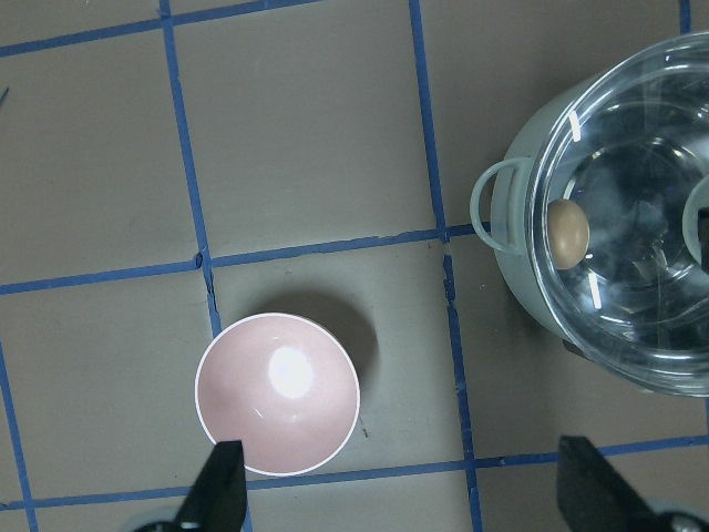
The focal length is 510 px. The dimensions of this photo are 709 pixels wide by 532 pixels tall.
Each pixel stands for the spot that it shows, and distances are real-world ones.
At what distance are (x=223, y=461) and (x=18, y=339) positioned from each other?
0.526 meters

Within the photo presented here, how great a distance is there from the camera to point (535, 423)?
1.694 feet

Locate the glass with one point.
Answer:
(567, 232)

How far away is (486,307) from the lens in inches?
20.00

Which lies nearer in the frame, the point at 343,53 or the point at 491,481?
the point at 343,53

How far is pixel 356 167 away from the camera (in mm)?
503

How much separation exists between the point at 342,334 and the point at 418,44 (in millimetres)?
290

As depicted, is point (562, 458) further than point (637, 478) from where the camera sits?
No

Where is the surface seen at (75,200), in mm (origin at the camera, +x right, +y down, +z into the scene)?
(-288, -69, 524)

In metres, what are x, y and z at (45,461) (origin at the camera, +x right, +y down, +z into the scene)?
(-0.339, 0.211, 0.556)

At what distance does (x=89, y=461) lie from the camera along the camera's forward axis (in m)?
0.553

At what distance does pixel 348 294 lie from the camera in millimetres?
516

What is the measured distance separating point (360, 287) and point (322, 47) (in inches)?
9.27

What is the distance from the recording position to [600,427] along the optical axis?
51.2 centimetres

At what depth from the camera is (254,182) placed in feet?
1.676

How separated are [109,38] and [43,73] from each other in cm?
7.7

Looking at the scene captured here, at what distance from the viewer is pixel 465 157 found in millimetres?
495

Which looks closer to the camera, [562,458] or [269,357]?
[562,458]
